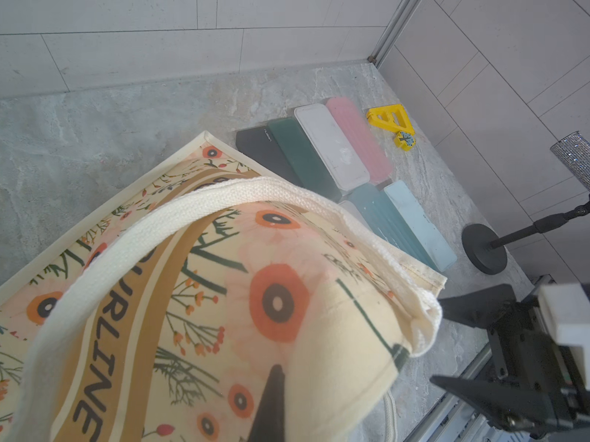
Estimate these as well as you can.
Which lies at the greater depth: the point at (177, 160) or the point at (530, 258)?
Answer:
The point at (530, 258) is further.
The point at (59, 283) to the point at (329, 93), how far?
Answer:
Roughly 623 millimetres in a straight line.
Can you tell how far the point at (515, 63) is from the camera?
Answer:
599 millimetres or so.
Could you work out the distance between the point at (530, 258) and the point at (177, 160)?
Answer:
Around 873 millimetres.
what is distance of the point at (149, 101) to the camera
Answer:
I'd say 445 millimetres.
what is distance of the point at (59, 283) to the camera
Answer:
Around 284 millimetres.
What's the distance to the point at (329, 93) from the camera position?
Answer:
632 millimetres, roughly.
How far does the camera sit from the point at (202, 144)?
Answer:
Estimated at 421 millimetres.
